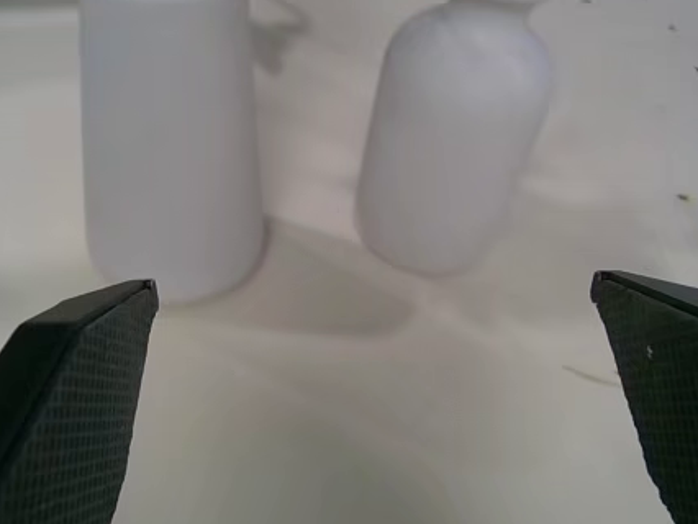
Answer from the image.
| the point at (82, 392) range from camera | 7.2 centimeters |
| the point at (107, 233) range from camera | 26.5 centimeters |
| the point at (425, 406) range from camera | 26.9 centimeters |
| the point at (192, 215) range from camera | 25.1 centimeters |
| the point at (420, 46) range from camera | 26.6 centimeters |
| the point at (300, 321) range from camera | 29.3 centimeters |
